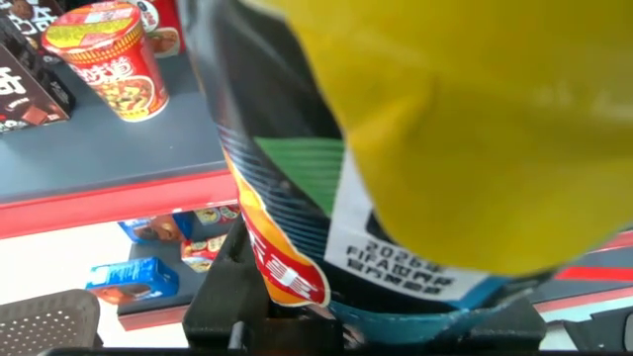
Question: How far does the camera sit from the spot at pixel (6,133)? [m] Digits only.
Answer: 0.364

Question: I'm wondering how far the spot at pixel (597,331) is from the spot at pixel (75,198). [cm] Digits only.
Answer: 52.2

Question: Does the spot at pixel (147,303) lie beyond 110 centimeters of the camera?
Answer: no

